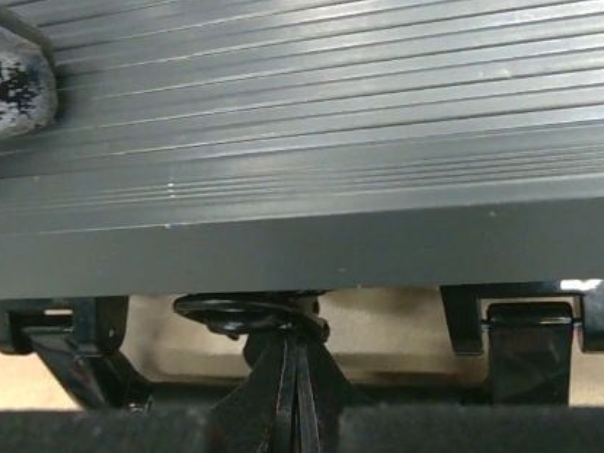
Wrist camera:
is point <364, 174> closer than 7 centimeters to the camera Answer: no
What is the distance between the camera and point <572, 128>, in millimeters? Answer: ~84 millimeters
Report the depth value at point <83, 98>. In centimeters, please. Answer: ~11 centimeters
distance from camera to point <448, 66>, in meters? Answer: ~0.09 meters
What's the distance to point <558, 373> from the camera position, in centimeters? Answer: ~14 centimeters
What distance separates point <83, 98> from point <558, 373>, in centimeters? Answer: ~12 centimeters
